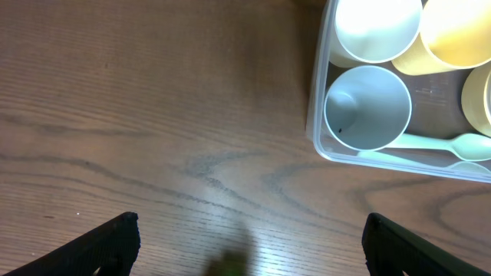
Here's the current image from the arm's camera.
If I wanted my jaws lined up with the yellow bowl at column 476, row 90, how far would I slide sideways, in mm? Count right as positive.
Answer:
252
Along the tool's pointing axis, how far past the tip is the yellow bowl at column 476, row 90, in mm?
Answer:
196
